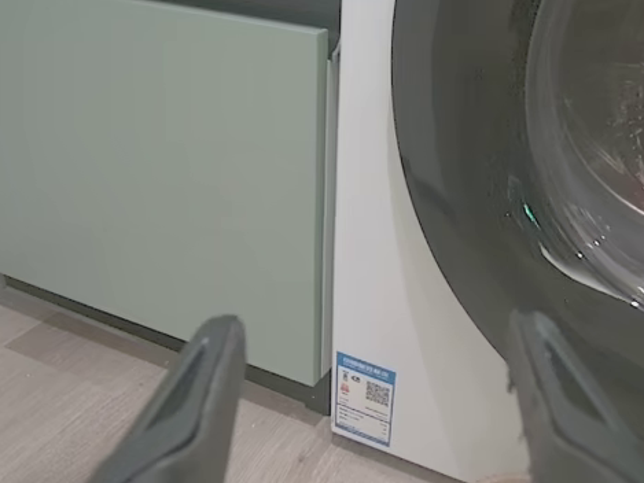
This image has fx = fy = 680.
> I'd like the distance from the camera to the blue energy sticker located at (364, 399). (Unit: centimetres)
about 72.8 centimetres
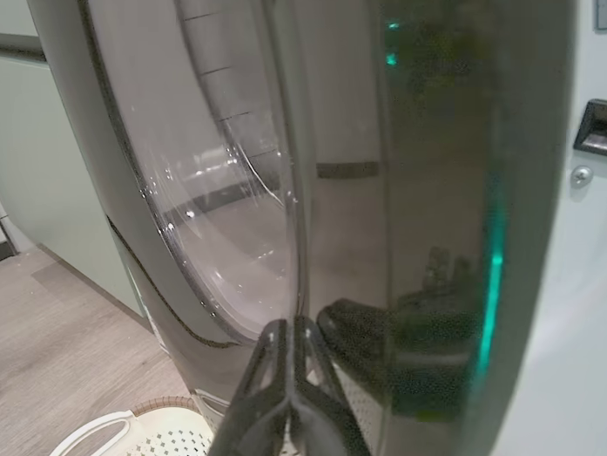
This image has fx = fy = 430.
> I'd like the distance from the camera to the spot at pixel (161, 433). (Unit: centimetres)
about 48.4 centimetres
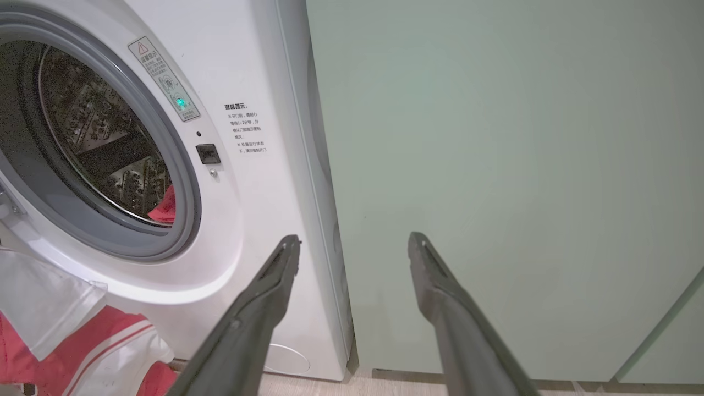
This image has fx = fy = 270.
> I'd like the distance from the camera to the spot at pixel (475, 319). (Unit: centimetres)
about 6.8 centimetres
